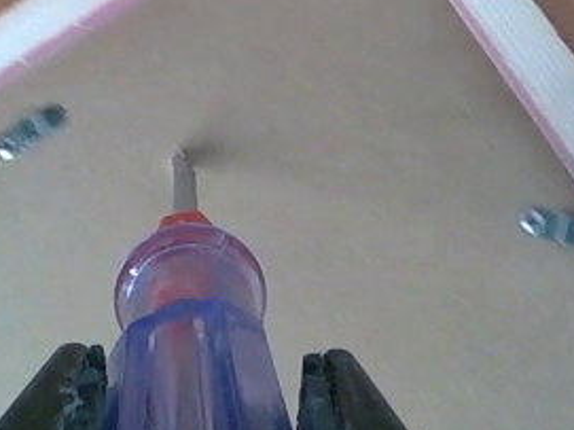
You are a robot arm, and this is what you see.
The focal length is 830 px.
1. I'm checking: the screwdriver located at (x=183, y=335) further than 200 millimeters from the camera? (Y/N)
N
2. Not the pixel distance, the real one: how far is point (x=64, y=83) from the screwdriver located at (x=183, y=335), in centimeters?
16 centimeters
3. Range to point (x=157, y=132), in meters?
0.24 meters
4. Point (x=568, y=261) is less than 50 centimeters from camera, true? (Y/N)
Y
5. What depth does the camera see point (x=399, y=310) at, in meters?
0.24 meters
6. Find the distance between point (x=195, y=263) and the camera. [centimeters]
12 centimeters
